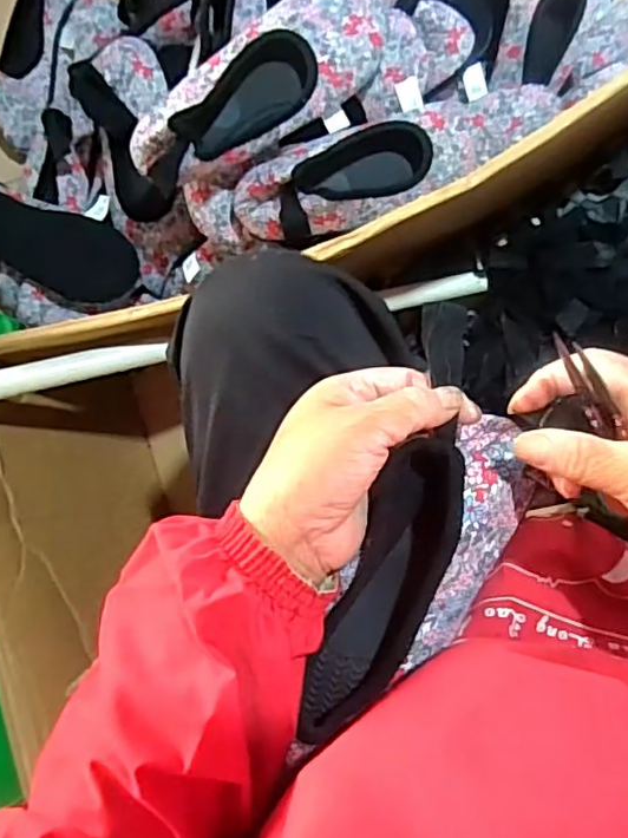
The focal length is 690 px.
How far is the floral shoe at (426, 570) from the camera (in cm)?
36.9
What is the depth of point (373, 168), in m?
0.612
